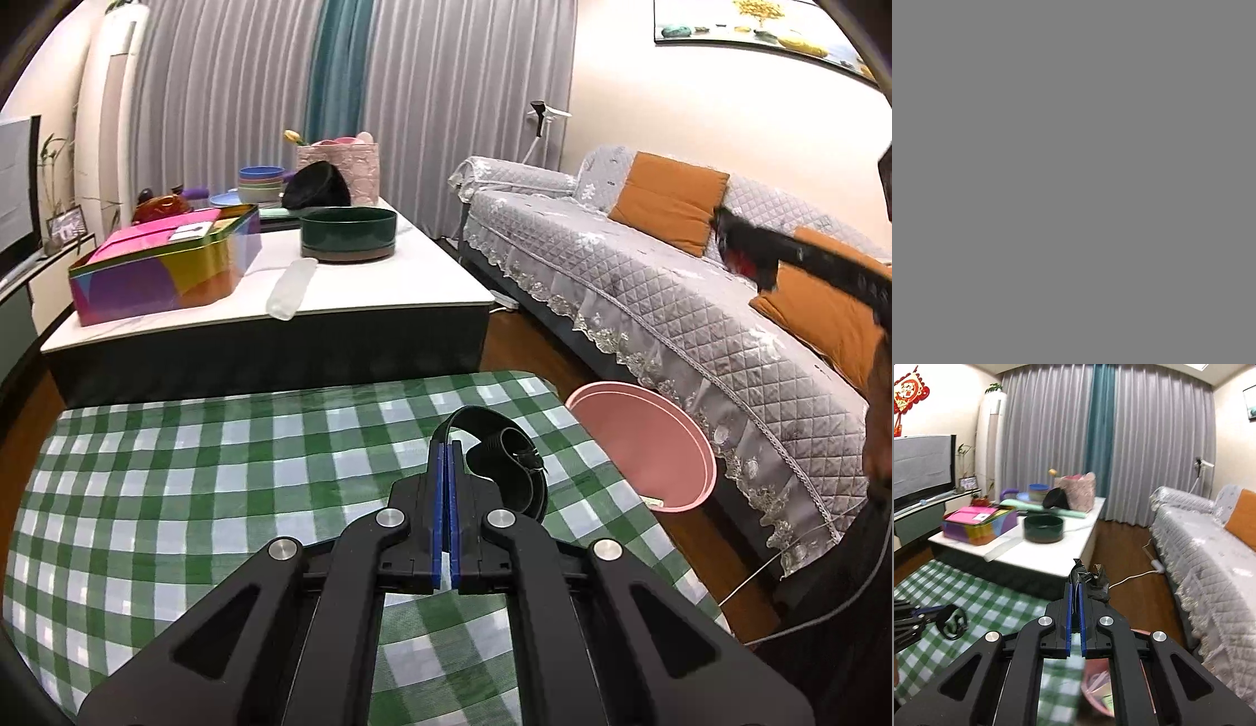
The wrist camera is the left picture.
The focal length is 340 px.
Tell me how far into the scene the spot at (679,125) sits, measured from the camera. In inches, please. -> ~42.1 inches.
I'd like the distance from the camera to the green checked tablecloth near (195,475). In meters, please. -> ~0.242 meters.
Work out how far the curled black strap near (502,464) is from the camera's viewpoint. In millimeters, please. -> ~136 millimeters.
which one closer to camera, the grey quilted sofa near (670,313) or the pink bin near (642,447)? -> The pink bin.
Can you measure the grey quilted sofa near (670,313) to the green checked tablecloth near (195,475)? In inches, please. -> ~34.2 inches.
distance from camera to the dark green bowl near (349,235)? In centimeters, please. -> ~40.7 centimeters.
